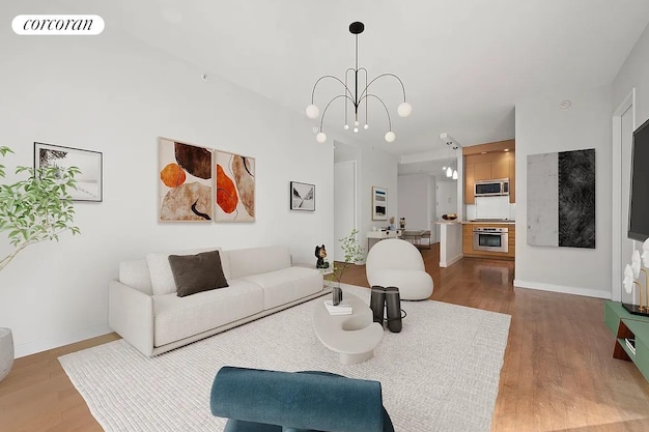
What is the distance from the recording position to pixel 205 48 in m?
3.05

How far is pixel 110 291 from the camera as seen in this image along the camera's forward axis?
259cm

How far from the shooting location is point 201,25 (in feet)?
8.75

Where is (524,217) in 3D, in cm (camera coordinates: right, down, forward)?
(311, 2, 437)

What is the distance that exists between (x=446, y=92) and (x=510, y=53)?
1024 mm

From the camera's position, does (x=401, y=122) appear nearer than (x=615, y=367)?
No

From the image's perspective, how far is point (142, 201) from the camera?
295cm

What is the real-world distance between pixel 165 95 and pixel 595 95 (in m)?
5.59

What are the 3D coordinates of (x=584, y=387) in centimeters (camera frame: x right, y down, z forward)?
(168, 111, 181)

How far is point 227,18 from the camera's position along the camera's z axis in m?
2.55

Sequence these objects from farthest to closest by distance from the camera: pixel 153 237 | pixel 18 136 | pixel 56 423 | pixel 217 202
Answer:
pixel 217 202, pixel 153 237, pixel 18 136, pixel 56 423

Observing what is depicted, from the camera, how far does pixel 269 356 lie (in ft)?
7.18

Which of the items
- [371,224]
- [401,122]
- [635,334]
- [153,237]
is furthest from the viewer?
[371,224]

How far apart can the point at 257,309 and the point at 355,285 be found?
6.37 ft

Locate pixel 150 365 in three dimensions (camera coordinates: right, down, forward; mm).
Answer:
(-1297, 1116, 2085)

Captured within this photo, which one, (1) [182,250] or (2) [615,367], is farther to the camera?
(1) [182,250]

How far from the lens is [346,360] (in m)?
2.06

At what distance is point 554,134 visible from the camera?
4.16 m

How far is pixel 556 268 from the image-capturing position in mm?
4157

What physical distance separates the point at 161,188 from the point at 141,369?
1846mm

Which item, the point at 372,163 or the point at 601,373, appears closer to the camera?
the point at 601,373

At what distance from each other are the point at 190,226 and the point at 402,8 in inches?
124

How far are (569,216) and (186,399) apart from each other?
5.06 m
